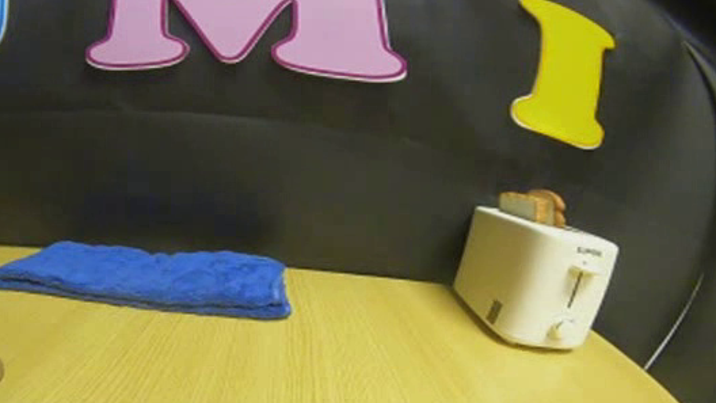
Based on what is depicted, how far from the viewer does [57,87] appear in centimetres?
46.2

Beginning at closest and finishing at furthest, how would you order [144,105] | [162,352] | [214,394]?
[214,394] → [162,352] → [144,105]

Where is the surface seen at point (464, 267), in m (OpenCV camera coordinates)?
(0.165, 0.101, 0.645)

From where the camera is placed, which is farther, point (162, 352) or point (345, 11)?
point (345, 11)

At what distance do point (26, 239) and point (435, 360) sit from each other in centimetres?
60.0

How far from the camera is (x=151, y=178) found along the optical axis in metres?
0.530

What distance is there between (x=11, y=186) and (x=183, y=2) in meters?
0.392

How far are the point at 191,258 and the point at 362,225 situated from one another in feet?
0.789

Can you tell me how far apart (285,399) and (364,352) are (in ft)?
0.395

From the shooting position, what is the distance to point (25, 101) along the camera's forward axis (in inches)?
17.92

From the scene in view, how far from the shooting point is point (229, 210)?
1.857ft

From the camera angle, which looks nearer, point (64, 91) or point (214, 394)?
point (214, 394)

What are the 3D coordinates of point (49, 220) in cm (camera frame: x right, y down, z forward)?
(-43.9, 1.3, 51.4)

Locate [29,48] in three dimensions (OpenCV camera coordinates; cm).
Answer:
(-39.4, -27.0, 43.4)

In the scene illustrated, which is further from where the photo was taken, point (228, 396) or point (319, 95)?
point (319, 95)

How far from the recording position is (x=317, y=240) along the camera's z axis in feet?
1.987

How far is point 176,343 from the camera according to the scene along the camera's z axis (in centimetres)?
32.4

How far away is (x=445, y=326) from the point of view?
49.3 centimetres

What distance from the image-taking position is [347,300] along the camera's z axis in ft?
1.696

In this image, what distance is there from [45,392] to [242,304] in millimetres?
232

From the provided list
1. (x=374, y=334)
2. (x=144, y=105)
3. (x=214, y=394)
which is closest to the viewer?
(x=214, y=394)

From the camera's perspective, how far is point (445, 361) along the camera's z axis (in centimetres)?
39.5

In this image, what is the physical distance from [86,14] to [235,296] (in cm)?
44.9
